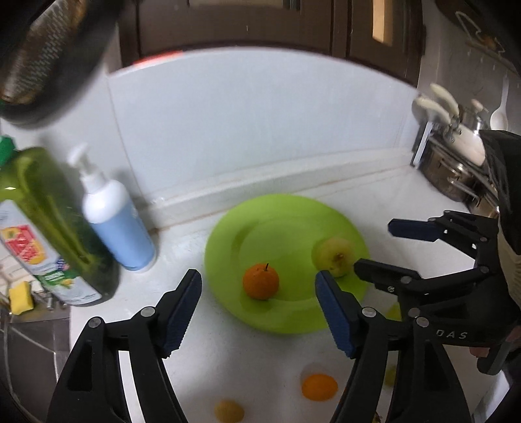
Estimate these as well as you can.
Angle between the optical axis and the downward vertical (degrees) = 47 degrees
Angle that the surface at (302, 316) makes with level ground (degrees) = 18 degrees
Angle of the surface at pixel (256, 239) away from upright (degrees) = 87 degrees
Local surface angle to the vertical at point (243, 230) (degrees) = 63 degrees
